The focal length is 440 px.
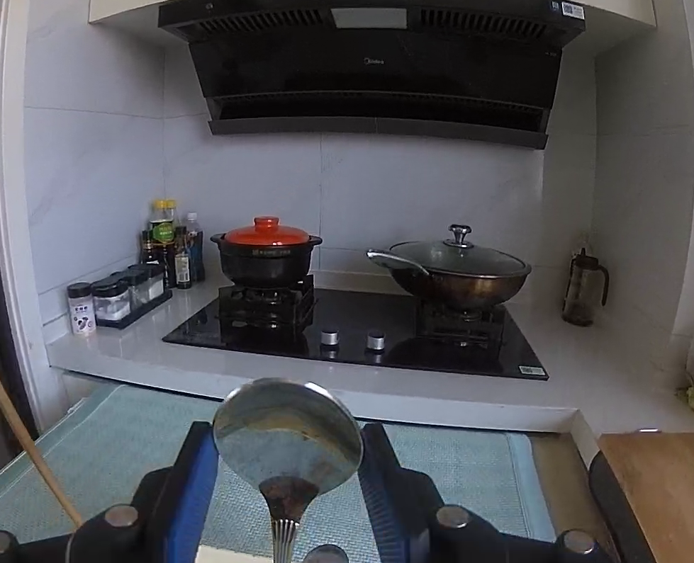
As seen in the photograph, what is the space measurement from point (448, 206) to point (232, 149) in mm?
624

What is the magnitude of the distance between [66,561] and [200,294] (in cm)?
110.7

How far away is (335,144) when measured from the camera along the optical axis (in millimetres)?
1151

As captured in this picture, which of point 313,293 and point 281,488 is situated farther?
point 313,293

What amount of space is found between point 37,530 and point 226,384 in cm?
39.4

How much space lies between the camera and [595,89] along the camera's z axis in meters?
0.998

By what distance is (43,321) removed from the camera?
738 millimetres

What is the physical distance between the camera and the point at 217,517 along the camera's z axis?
459 millimetres

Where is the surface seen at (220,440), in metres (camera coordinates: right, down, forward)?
(-0.035, 0.045, 0.114)

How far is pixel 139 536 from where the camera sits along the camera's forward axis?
65mm

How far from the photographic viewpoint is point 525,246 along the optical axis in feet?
3.762

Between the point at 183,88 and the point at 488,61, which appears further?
the point at 183,88

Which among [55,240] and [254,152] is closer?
[55,240]

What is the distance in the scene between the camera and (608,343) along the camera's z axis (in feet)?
2.970

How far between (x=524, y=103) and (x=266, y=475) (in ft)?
3.446

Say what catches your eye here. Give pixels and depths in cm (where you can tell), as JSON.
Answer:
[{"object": "wok", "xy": [456, 267], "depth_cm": 81.1}, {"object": "stove", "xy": [356, 331], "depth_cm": 91.2}, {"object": "red-lidded pot", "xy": [268, 249], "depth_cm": 89.1}, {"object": "wooden cutting board", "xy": [683, 515]}, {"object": "metal spoon", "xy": [286, 440], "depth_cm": 11.4}]

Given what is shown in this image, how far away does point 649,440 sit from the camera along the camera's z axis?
49.8 cm

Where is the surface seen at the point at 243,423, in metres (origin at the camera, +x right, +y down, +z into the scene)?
(-0.029, 0.040, 0.116)
